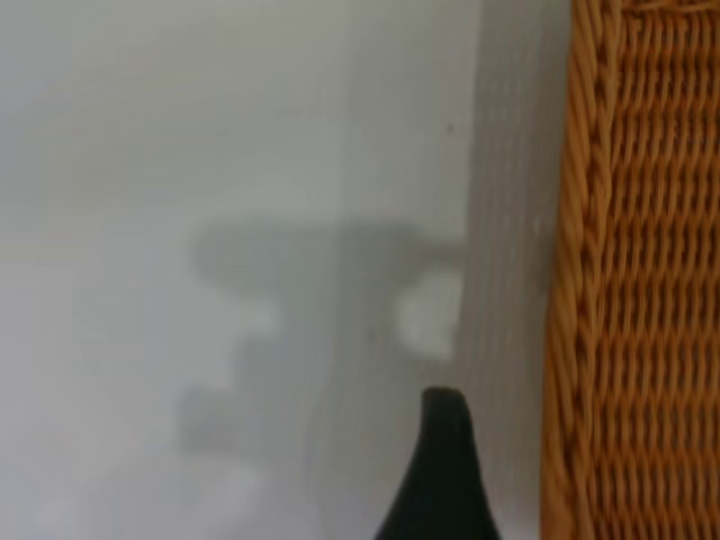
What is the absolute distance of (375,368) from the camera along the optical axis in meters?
0.303

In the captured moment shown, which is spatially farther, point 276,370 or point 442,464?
point 276,370

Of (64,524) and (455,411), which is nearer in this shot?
(455,411)

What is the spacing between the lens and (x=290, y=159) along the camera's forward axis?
308 mm

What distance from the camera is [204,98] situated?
30.7cm

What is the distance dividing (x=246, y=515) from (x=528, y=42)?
0.804ft

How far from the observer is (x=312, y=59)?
0.312 m

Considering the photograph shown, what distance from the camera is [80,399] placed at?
29.4 cm

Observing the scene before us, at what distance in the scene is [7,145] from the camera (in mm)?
299

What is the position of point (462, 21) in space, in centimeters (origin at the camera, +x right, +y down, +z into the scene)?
(4.3, -11.7, 31.7)

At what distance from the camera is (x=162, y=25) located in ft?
1.012

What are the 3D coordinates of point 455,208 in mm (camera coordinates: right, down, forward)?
(39, -31, 311)

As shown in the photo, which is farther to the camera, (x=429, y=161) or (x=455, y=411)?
(x=429, y=161)

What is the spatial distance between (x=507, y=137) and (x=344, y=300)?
10.5cm

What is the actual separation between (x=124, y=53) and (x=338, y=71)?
9.4 centimetres

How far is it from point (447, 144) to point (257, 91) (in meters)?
0.088

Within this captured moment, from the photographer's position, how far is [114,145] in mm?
303

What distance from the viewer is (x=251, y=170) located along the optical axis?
0.306m

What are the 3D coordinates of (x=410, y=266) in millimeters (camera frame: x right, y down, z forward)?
(19, -5, 308)

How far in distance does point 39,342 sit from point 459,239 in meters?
0.186

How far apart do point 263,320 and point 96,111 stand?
11.7cm
